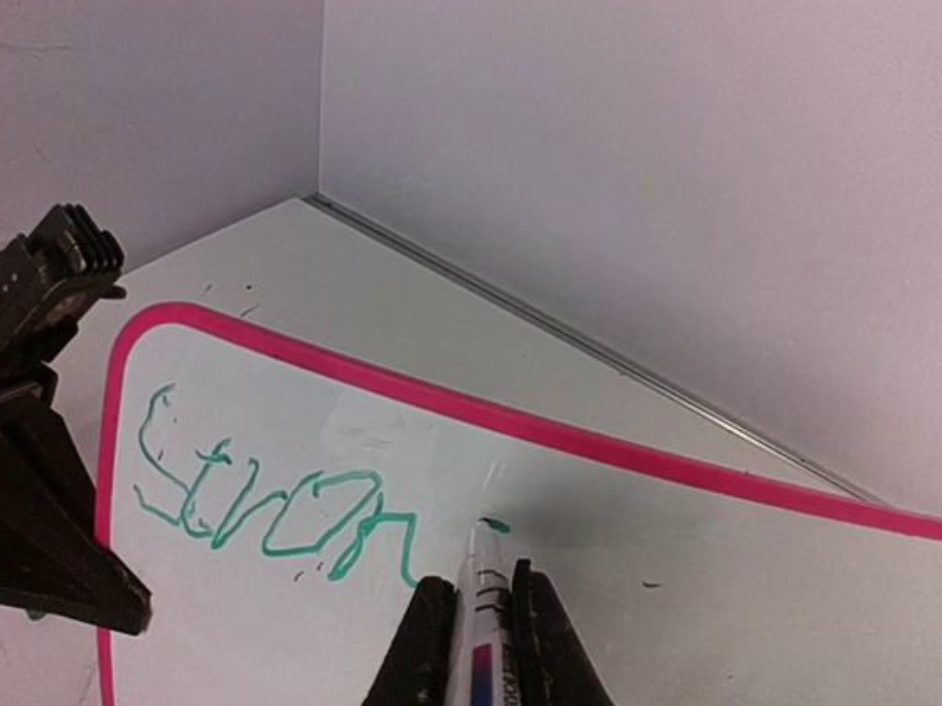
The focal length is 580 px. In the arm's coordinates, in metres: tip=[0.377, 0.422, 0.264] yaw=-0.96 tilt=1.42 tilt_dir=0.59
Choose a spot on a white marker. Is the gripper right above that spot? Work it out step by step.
White marker: pixel (489, 619)
Going straight down, the gripper lands at: (493, 598)
Gap right in the image: about -0.003 m
Gap up in the image: about -0.011 m
Image right, in the arm's axes = (cos(yaw), sin(yaw)) = (cos(-0.96), sin(-0.96)) = (0.574, -0.819)
Image up, in the arm's axes = (-sin(yaw), cos(yaw)) = (0.819, 0.574)
Move = gap right * image right + gap up * image up = -0.003 * (0.574, -0.819) + (-0.011) * (0.819, 0.574) = (-0.011, -0.004) m
Goal = tip + move = (0.377, 0.422) + (-0.011, -0.004) = (0.366, 0.418) m
Length of the move = sqrt((-0.011)^2 + (-0.004)^2) = 0.012 m
Lined up (within 0.02 m)? 0.012 < 0.02, so yes
